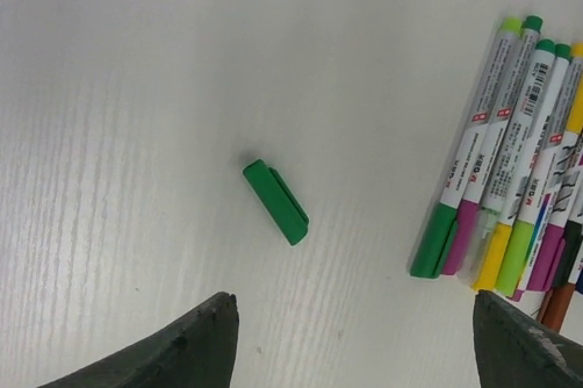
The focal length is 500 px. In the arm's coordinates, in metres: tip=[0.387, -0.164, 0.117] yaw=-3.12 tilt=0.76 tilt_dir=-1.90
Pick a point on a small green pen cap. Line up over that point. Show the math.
Small green pen cap: at (279, 201)
Where the gripper would land: (292, 241)
Error right in the image ≈ -0.006 m
Error up in the image ≈ 0.019 m
Image right, in the arm's axes = (cos(yaw), sin(yaw)) = (cos(-3.12), sin(-3.12)) = (-1.000, -0.022)
Image up, in the arm's axes = (-sin(yaw), cos(yaw)) = (0.022, -1.000)
Move = error right × image right + error up × image up = -0.006 × (-1.000, -0.022) + 0.019 × (0.022, -1.000) = (0.006, -0.019) m
Target = tip + move = (0.387, -0.164) + (0.006, -0.019) = (0.393, -0.183) m
Length of the move = √(0.006² + (-0.019)²) = 0.01992 m
Lined up before the move (within 0.02 m)? 0.01992 < 0.02, so yes
